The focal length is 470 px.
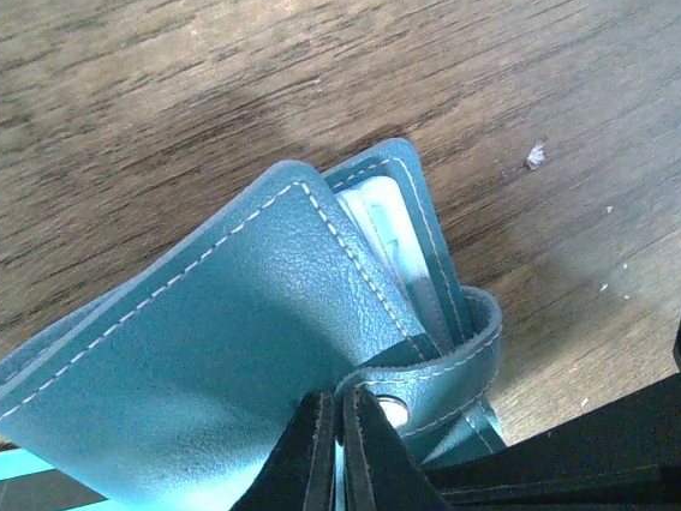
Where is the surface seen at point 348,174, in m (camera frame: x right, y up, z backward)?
(0.001, 0.014, -0.080)

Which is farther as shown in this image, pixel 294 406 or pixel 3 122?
pixel 294 406

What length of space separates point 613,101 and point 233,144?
8.0 cm

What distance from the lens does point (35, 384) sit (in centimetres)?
6.7

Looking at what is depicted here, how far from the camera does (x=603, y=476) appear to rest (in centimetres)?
8.6

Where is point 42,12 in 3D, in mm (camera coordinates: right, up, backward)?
(-36, 30, -55)

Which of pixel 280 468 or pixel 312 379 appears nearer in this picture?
pixel 280 468

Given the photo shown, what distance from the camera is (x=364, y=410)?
81mm

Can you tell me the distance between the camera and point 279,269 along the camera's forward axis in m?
0.076

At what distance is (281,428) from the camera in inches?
3.44

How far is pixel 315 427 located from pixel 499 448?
0.061 m

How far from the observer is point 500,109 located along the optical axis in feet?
0.288

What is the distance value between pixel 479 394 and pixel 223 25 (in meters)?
0.085

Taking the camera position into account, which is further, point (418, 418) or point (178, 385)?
point (418, 418)

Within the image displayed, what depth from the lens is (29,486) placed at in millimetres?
83

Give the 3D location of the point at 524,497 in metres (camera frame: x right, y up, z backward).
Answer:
(0.035, -0.046, -0.091)

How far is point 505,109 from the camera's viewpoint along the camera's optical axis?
0.088 metres

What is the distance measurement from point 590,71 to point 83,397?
4.25 inches

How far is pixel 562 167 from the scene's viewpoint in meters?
0.101

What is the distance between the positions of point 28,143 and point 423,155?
2.43 inches
